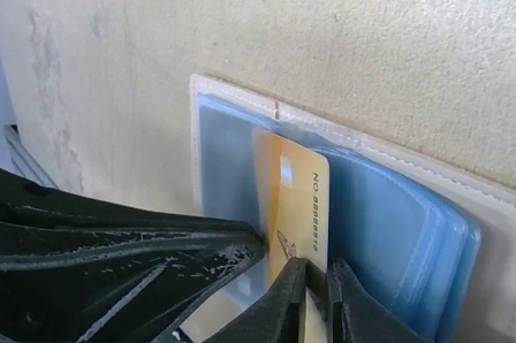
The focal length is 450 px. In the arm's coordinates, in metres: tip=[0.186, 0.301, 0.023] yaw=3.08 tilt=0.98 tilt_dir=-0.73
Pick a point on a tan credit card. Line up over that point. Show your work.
Tan credit card: at (293, 174)
Where the gripper would land: (342, 256)
Error right in the image ≈ -0.012 m
Error up in the image ≈ 0.029 m
Image right, in the arm's axes = (cos(yaw), sin(yaw)) = (cos(3.08), sin(3.08)) = (-0.998, 0.062)
Image up, in the arm's axes = (-sin(yaw), cos(yaw)) = (-0.062, -0.998)
Move = error right × image right + error up × image up = -0.012 × (-0.998, 0.062) + 0.029 × (-0.062, -0.998) = (0.010, -0.030) m
Target = tip + move = (0.186, 0.301) + (0.010, -0.030) = (0.196, 0.271) m
Distance to move = √(0.010² + (-0.030)²) = 0.032 m
Lined up before the move (within 0.02 m)? 0.032 ≥ 0.02, so no
